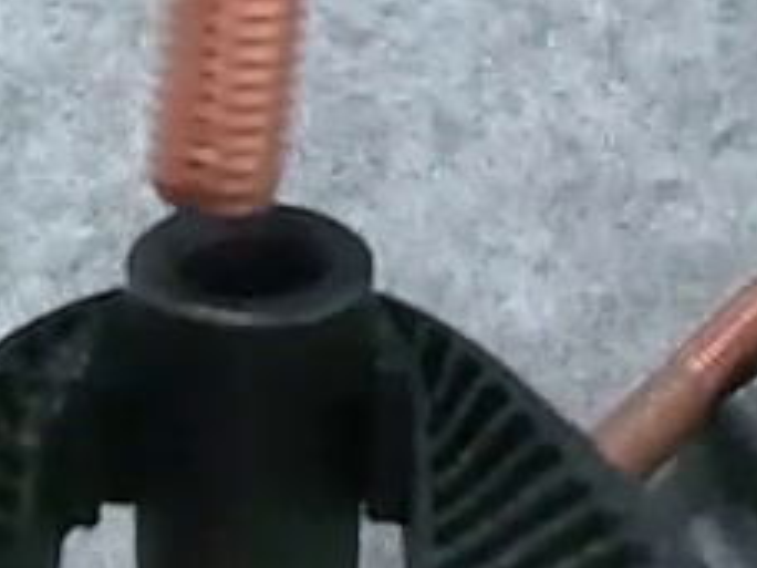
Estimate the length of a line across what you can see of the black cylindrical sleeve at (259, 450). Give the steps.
True size: about 2.1 cm
Opposite edges: (117, 450), (373, 450)
Size in pixels = 373 - 117 = 256 px
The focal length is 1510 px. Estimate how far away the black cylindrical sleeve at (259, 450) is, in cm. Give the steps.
Distance from the camera = focal length * true size / size in pixels = 1510 * 2.1 / 256 = 12.4 cm
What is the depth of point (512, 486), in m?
0.11
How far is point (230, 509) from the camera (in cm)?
12.0
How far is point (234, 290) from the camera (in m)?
0.13
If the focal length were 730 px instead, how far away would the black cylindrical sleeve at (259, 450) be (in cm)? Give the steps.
Distance from the camera = focal length * true size / size in pixels = 730 * 2.1 / 256 = 6.0 cm
